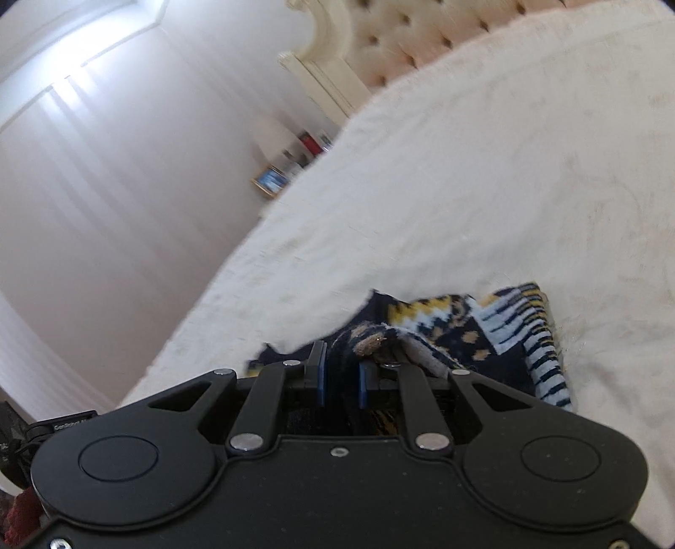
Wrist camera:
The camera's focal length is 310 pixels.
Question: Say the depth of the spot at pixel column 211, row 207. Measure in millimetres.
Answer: About 1392 mm from the camera.

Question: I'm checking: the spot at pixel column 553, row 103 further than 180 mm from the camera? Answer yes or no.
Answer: Yes

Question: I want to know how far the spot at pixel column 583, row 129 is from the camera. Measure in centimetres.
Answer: Depth: 28.3 cm.

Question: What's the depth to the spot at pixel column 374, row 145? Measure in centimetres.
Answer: I'd estimate 75.3 cm.

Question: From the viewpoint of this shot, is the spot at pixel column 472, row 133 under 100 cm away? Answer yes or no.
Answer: Yes

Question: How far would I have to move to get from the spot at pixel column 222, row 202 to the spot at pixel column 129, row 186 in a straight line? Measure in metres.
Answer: I'd say 0.482 m.

